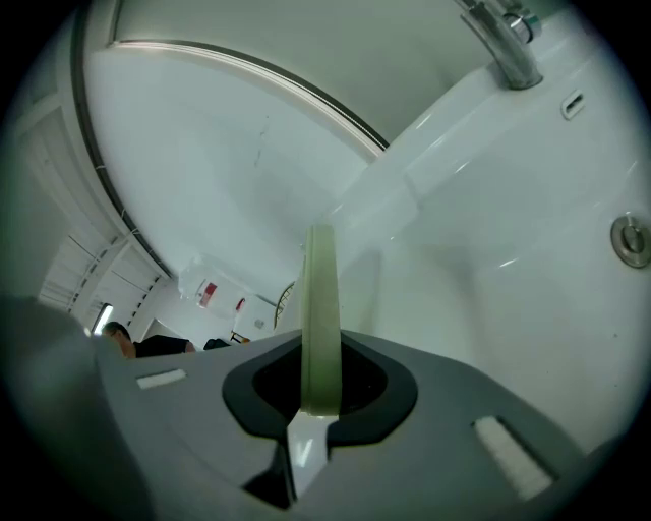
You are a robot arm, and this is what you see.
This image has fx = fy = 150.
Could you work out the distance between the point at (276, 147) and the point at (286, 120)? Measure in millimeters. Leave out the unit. 54
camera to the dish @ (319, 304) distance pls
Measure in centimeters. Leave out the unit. 9.5
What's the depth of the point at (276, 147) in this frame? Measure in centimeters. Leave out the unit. 24.6
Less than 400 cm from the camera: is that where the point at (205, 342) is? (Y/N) Y
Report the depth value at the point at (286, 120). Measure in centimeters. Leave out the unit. 20.5
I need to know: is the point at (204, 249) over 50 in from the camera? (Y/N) N
